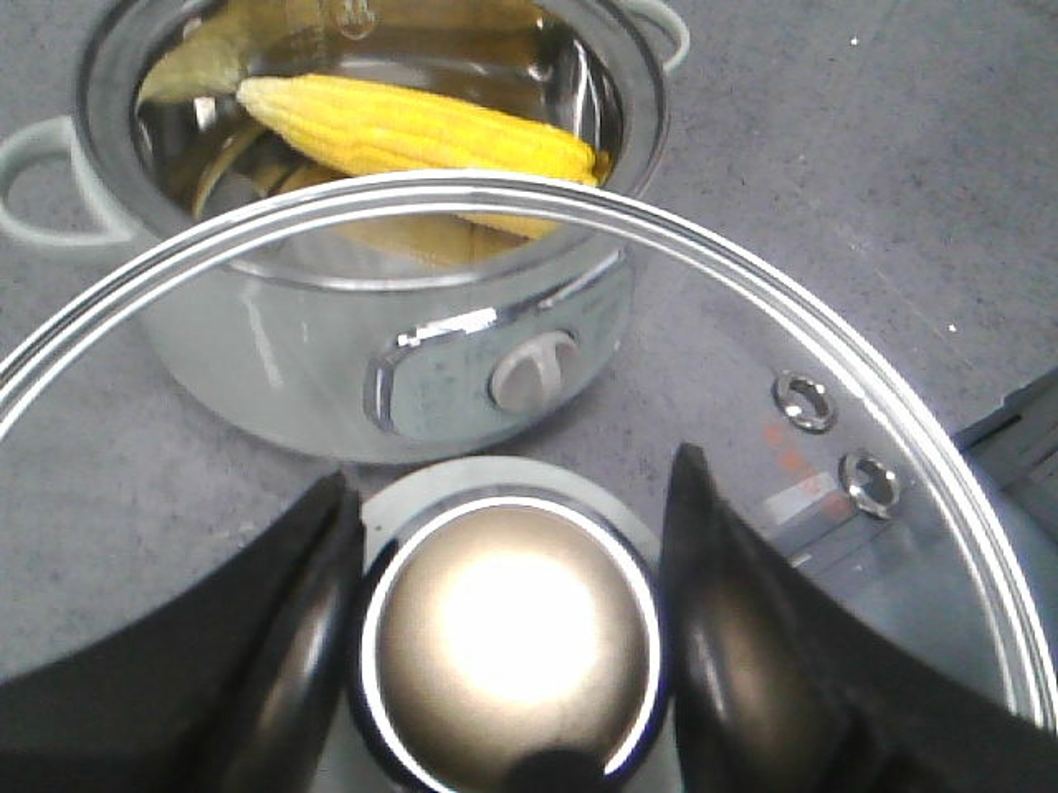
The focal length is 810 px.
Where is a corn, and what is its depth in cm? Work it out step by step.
Location: (361, 128)
Endpoints: (247, 110), (594, 165)
Size in pixels = √((594 − 247)² + (165 − 110)²) = 351 px
Real size ≈ 17.7 cm
Distance from the camera = focal length × real size / size in pixels = 810 × 17.7 / 351 = 40.8 cm
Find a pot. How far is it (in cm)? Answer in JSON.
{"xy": [324, 301], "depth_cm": 27.1}
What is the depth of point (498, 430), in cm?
34.2
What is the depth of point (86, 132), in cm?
29.7
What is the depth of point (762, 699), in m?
0.084
